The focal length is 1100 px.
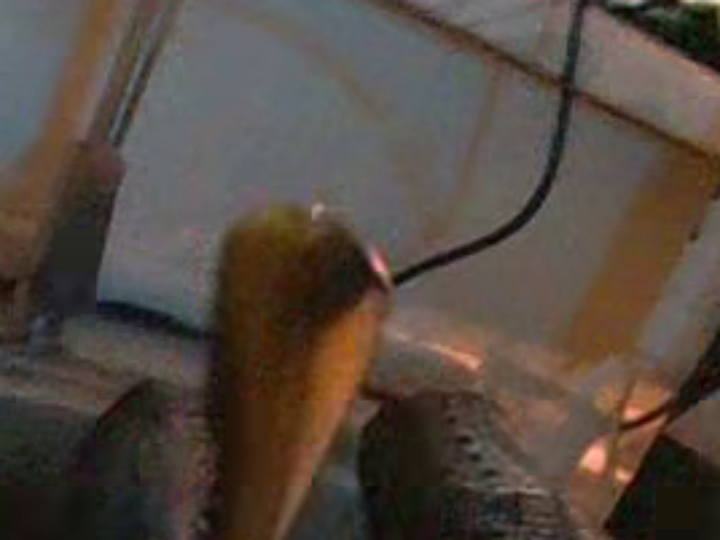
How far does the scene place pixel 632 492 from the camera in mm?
565

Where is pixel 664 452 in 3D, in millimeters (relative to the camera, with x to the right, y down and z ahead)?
(149, 93, 558)

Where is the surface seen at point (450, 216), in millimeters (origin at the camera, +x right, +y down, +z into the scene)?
(46, -27, 609)

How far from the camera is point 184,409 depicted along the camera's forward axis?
0.296 feet

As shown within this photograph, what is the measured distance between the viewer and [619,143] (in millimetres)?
626

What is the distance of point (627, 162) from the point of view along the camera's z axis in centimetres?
63.5

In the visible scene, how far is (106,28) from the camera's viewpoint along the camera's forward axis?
0.477 meters

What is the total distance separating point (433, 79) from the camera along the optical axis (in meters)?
0.567

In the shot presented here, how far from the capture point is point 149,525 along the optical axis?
0.231 ft

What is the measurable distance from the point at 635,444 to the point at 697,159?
0.188 m

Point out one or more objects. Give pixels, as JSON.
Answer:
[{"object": "thin brown stick-like utensil", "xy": [286, 361]}]

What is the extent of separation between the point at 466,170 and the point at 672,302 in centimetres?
12.6

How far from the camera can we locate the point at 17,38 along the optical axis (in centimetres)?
45.7
